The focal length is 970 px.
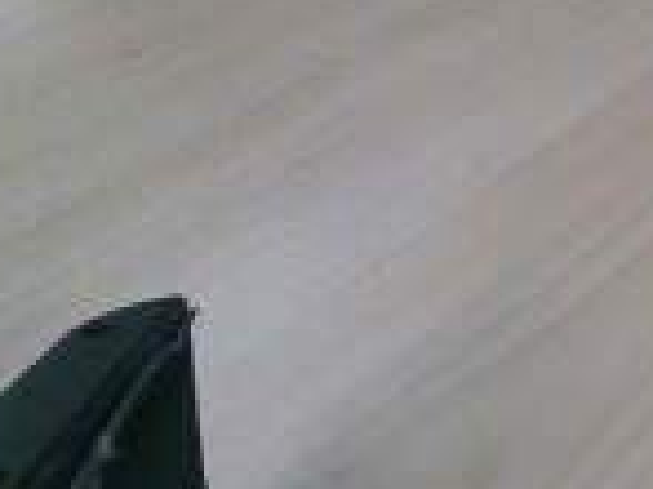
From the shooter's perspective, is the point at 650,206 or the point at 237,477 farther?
the point at 650,206

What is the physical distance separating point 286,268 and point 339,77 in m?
0.044

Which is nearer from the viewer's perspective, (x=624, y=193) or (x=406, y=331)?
(x=406, y=331)

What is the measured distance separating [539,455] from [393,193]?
5.3 centimetres

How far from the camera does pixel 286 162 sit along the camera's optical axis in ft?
0.572

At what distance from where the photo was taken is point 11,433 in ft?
0.246

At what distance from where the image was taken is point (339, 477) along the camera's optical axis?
14.5 centimetres

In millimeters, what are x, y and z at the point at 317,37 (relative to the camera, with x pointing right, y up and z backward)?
(-1, 40, -191)

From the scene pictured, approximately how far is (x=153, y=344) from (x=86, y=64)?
10.0 cm

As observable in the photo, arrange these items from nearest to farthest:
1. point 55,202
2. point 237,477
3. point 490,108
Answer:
1. point 237,477
2. point 55,202
3. point 490,108

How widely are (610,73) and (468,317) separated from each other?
7.0cm

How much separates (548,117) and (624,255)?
3.3 cm

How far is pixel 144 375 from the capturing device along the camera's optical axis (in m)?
0.087

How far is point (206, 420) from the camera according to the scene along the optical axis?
14.7cm

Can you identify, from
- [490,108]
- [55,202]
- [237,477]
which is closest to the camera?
[237,477]

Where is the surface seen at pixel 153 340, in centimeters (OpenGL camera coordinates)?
(-1.6, -0.9, -9.2)

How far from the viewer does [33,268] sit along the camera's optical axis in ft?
0.512

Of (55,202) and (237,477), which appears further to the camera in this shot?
(55,202)

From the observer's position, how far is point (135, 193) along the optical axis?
166 millimetres

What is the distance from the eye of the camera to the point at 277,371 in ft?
0.502

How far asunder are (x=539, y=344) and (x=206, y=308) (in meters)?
0.056

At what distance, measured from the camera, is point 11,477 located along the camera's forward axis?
6.9cm

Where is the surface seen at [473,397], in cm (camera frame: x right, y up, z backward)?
(2.4, -2.5, -15.5)
